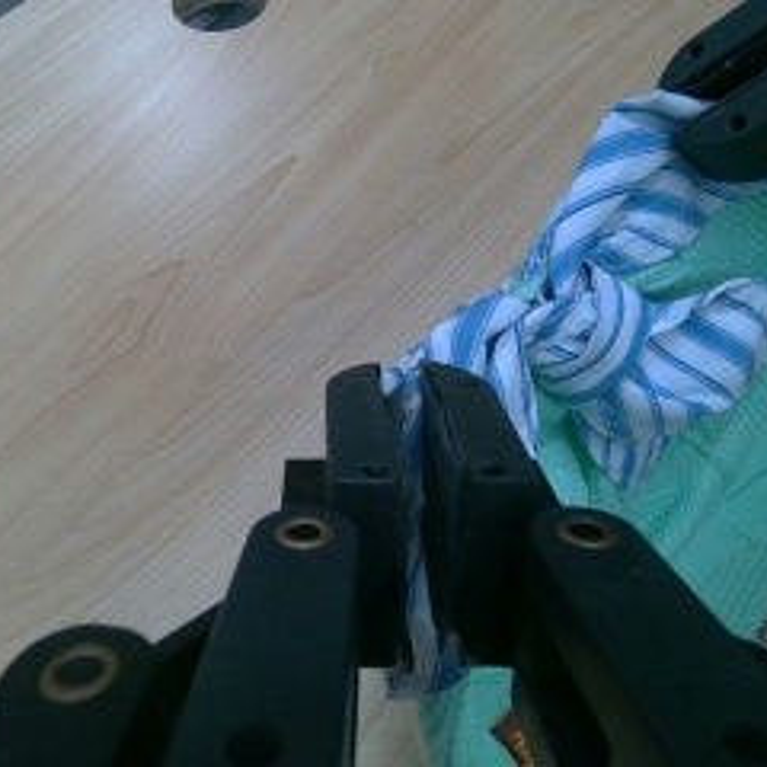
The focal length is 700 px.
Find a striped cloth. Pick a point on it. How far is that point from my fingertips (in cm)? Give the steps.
Where the fingertips would meet: at (388, 430), depth: about 11.4 cm
Striped cloth: at (647, 362), depth: about 12.2 cm
Forward = object depth - fingertip depth = 12.2 - 11.4 = 0.8 cm
Right of the fingertips: about 4.7 cm
Down from the fingertips: about -1.1 cm
Distance = sqrt(forward^2 + right^2 + down^2) = sqrt(0.8^2 + 4.7^2 + (-1.1)^2) = 4.9 cm
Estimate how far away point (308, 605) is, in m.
0.060
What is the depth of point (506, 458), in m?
0.078
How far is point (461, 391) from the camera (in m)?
0.090
